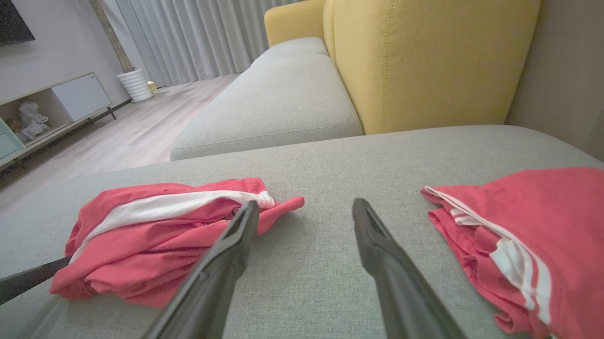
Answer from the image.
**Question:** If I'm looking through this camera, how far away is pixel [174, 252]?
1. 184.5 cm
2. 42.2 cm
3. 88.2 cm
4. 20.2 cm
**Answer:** 4.

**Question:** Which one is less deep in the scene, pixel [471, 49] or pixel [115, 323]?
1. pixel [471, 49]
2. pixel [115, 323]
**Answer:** 2.

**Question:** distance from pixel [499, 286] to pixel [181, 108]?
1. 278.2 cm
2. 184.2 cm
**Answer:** 1.

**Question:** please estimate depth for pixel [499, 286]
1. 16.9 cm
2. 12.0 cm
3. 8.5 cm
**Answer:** 1.

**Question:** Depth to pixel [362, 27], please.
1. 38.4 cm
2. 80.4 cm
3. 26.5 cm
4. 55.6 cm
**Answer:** 4.

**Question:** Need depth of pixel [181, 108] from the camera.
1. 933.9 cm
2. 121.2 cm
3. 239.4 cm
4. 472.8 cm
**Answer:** 3.

